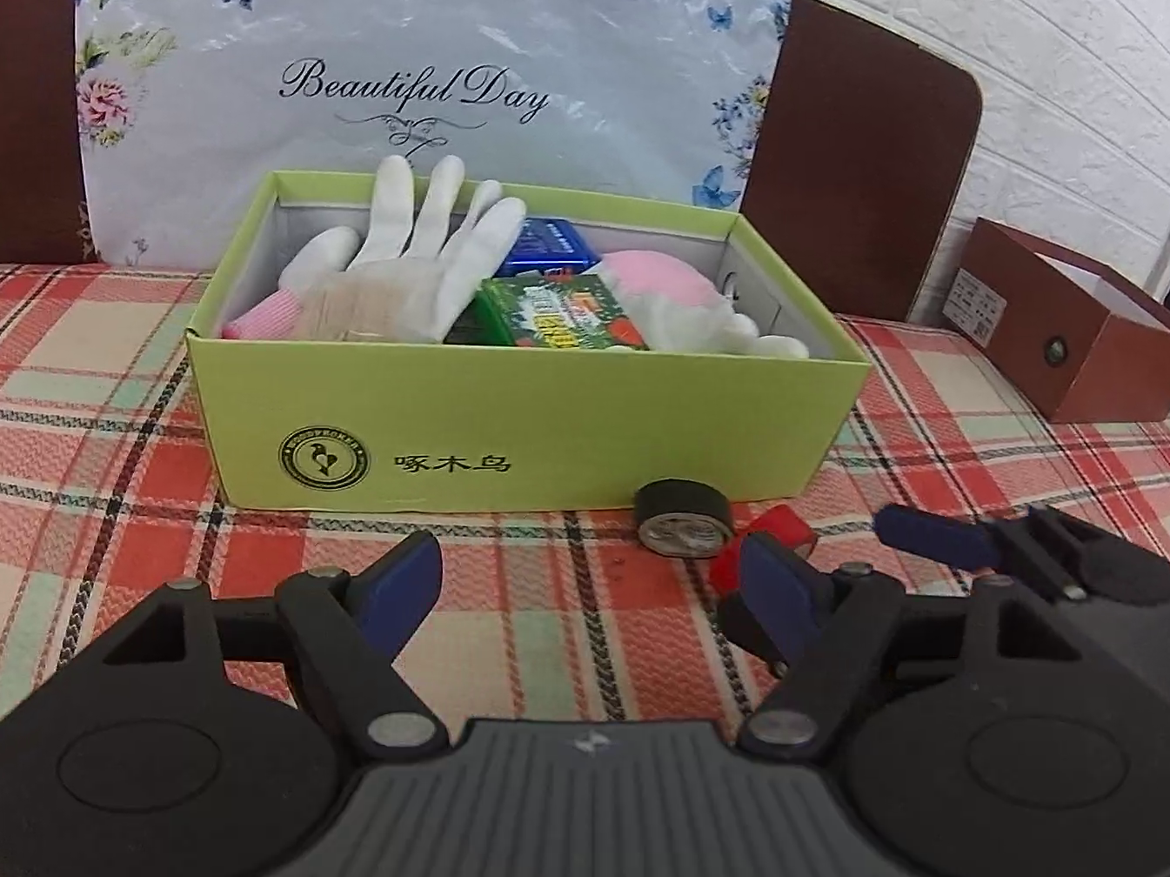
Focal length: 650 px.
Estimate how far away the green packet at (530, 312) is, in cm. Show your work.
Actual size ≈ 6.5 cm
Edges: (478, 312), (624, 312)
Size in the image = 624 − 478 = 146 px
Depth = focal length × actual size ÷ size in the image = 650 × 6.5 ÷ 146 = 28.9 cm
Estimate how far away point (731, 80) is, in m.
0.401
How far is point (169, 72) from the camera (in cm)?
31.3
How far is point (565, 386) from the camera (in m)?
0.235
